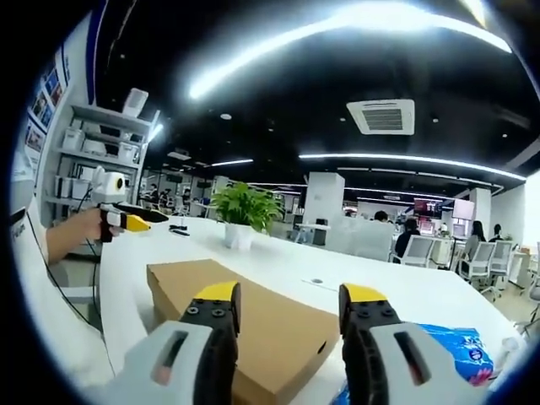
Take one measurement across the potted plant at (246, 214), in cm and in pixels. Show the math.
Real size ≈ 27.9 cm
Opposite edges: (225, 222), (279, 203)
Size in pixels = √((279 − 225)² + (222 − 203)²) = 57 px
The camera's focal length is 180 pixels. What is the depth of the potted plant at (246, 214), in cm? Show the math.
Depth = focal length × real size / size in pixels = 180 × 27.9 / 57 = 88.1 cm
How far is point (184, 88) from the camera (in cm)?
207.2
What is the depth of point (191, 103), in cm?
253.6
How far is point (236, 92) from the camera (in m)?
2.287
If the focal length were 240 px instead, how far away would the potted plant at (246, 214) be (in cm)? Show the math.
Depth = focal length × real size / size in pixels = 240 × 27.9 / 57 = 117.5 cm
